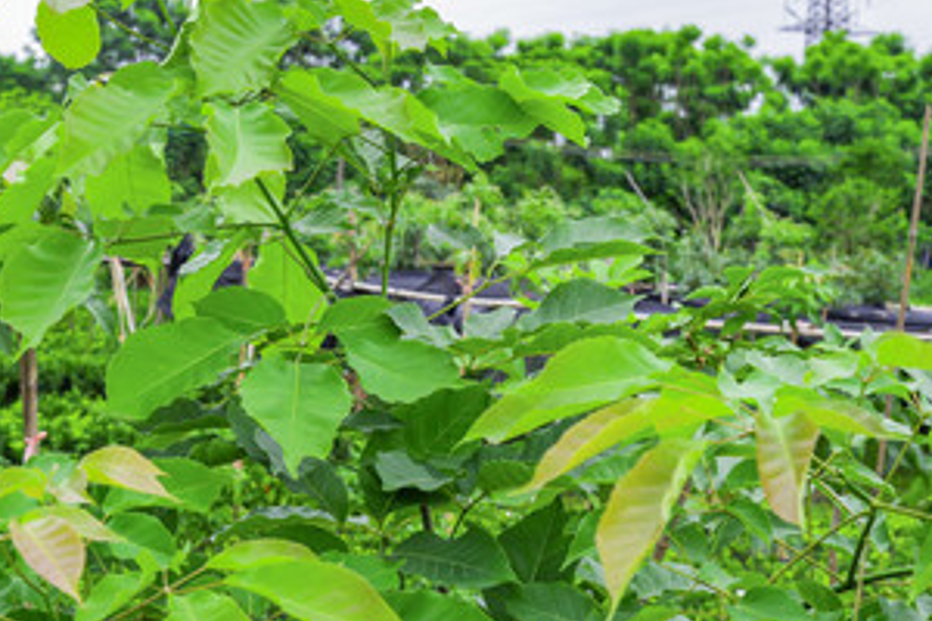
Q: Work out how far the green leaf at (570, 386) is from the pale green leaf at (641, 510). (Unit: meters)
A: About 0.131 meters
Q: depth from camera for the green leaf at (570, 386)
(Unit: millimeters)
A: About 1161 millimeters
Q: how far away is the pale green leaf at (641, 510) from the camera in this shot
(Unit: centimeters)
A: About 105.2 centimeters
